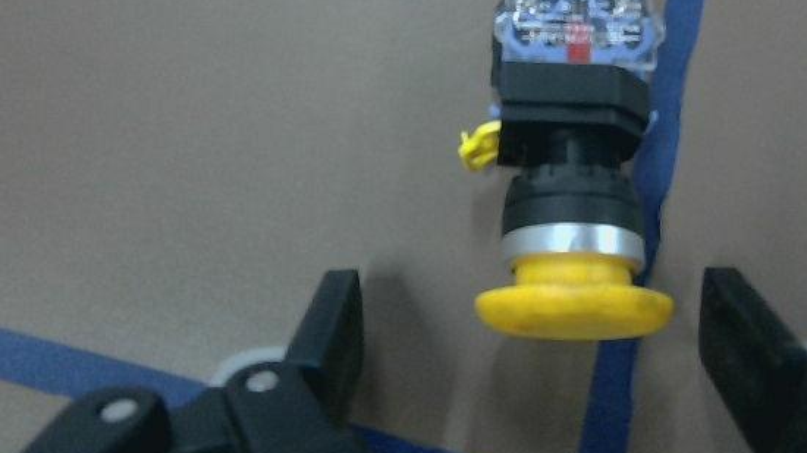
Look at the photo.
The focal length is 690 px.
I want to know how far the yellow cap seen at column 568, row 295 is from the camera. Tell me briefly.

I'd estimate 127mm.

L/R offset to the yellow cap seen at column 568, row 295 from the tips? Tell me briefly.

About 5mm right, I think.

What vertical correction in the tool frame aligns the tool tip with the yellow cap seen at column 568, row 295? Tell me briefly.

Just 15mm up.

